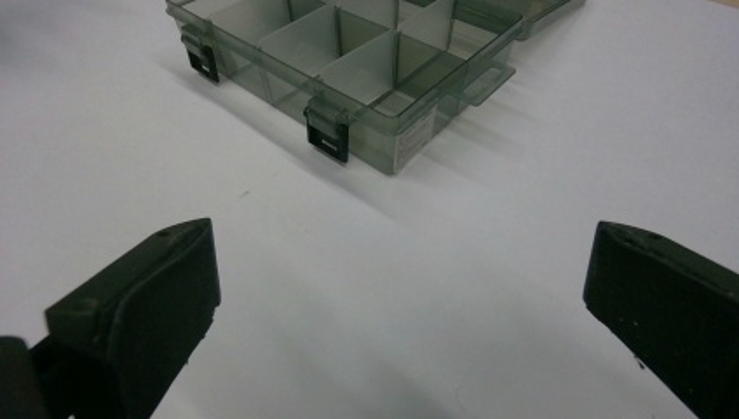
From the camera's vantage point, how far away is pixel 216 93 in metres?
0.253

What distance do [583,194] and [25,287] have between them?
0.887 feet

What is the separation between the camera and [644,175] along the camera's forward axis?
205 mm

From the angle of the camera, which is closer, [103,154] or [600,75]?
[103,154]

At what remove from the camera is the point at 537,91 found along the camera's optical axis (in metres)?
0.251

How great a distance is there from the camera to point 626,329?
80 millimetres

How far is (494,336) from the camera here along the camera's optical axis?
0.505 feet

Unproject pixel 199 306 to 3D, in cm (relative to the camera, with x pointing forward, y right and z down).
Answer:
(7.9, -3.5, 2.0)

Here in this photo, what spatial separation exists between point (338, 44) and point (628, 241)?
22.4 cm

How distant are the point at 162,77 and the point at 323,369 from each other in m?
0.232

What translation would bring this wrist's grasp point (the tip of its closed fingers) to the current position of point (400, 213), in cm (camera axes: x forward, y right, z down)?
(7.9, 0.7, -0.4)

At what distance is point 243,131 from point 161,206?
65 millimetres

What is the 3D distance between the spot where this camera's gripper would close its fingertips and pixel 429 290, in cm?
6.4

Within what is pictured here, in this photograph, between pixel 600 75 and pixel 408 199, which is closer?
pixel 408 199

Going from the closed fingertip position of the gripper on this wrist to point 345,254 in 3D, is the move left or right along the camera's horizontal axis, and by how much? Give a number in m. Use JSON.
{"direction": "left", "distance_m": 0.020}

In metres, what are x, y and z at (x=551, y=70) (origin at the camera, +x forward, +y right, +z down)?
(0.266, 0.129, -0.097)

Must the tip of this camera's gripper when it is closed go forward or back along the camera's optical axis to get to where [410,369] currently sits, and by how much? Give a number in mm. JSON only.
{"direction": "forward", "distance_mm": 34}

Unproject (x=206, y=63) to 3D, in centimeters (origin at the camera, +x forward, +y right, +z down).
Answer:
(24.4, -10.5, -9.4)

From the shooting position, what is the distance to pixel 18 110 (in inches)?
9.58

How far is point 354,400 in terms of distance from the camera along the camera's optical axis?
0.140 metres

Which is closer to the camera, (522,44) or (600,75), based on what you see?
(600,75)

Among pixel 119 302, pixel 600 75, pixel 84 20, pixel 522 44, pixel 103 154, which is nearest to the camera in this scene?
pixel 119 302

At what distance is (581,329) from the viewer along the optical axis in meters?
0.155

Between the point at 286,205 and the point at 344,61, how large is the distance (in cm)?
8.0

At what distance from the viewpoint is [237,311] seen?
161 mm

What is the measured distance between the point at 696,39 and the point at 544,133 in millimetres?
186

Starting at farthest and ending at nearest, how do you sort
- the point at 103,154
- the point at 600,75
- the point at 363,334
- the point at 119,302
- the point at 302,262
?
the point at 600,75
the point at 103,154
the point at 302,262
the point at 363,334
the point at 119,302
